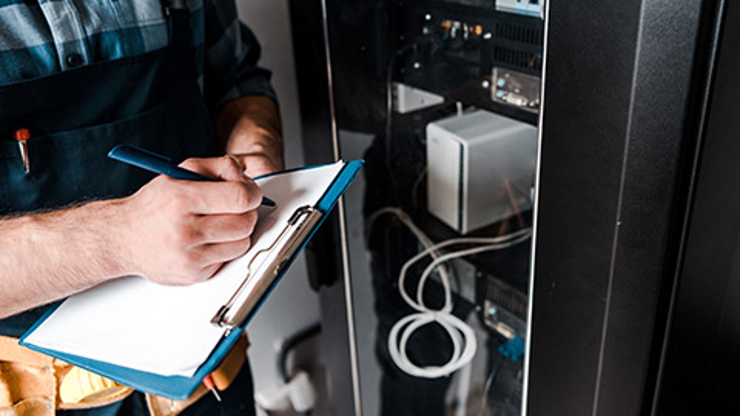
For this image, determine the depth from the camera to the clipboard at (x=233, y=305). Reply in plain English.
Around 0.754 meters.
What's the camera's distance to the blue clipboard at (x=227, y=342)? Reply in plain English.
The camera is 0.733 meters from the blue clipboard at (x=227, y=342).
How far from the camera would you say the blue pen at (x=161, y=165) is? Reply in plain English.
Roughly 0.763 meters from the viewpoint.
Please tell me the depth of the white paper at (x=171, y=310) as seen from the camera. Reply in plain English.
It's 0.806 meters away.
